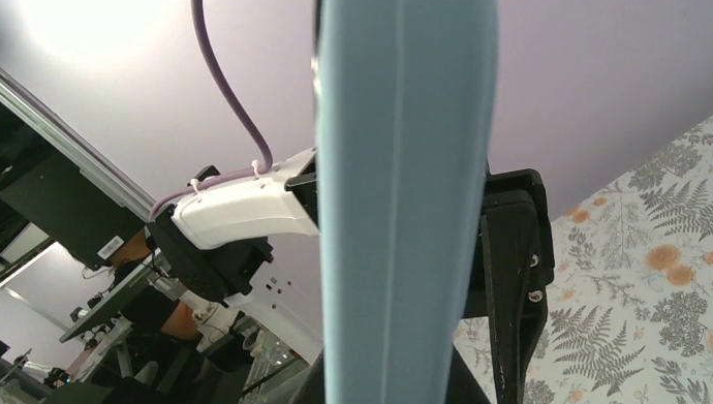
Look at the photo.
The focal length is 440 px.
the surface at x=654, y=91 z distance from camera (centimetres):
70.0
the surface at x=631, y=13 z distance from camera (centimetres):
65.4
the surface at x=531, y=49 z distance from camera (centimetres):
69.3
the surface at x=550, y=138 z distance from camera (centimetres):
75.5
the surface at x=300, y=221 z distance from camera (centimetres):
35.9
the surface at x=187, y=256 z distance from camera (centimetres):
46.7
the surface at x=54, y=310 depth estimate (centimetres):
380.1
